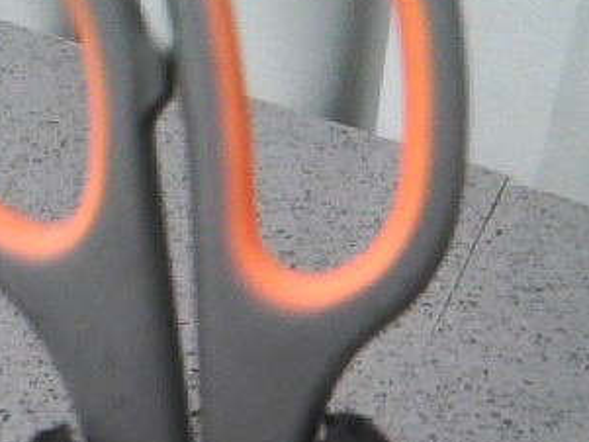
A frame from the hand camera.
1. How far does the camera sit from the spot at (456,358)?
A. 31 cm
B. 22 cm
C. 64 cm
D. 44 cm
A. 31 cm
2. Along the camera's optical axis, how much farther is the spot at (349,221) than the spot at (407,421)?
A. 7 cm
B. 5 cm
A. 7 cm
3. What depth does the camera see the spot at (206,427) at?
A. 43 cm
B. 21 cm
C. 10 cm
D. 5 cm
C. 10 cm
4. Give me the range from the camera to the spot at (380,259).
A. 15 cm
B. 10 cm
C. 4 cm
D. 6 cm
B. 10 cm
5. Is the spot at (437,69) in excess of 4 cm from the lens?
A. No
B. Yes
B. Yes
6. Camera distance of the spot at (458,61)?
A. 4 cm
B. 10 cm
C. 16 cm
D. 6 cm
B. 10 cm
